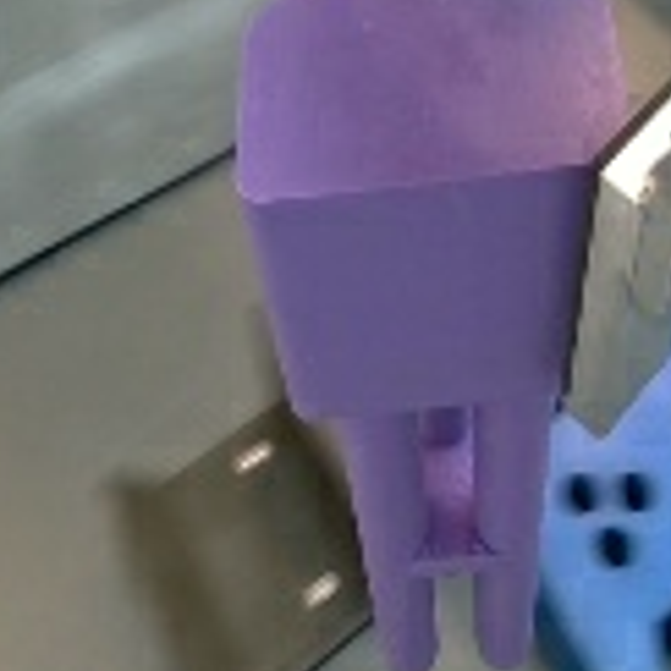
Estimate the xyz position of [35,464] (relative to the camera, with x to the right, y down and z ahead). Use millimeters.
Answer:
(-173, 57, 520)

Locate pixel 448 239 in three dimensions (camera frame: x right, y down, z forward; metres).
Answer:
(0.016, -0.010, 0.118)

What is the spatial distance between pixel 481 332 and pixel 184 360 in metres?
0.430

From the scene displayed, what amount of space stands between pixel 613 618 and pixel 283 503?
188 mm

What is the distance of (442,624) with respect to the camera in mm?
441

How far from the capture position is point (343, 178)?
0.374 ft

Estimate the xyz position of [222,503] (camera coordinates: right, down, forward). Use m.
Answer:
(-0.062, 0.071, 0.487)

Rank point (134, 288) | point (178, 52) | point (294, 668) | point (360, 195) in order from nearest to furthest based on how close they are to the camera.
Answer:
point (360, 195) → point (294, 668) → point (134, 288) → point (178, 52)

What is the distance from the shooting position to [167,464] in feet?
1.672

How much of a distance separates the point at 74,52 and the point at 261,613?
0.319m

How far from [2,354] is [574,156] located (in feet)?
1.681

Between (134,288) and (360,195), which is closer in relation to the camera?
(360,195)

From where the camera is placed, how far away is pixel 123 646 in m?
0.459

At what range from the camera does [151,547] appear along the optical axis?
17.73 inches

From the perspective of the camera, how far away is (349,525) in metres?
0.469

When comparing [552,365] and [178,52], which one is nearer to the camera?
[552,365]

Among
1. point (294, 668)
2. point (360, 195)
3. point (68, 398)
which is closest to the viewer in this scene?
point (360, 195)

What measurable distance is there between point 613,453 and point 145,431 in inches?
10.69

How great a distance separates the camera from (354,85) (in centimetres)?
12.3

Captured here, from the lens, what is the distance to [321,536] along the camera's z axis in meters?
0.469

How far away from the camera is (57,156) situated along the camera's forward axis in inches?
23.58

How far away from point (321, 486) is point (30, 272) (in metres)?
0.243

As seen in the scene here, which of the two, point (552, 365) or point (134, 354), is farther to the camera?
point (134, 354)
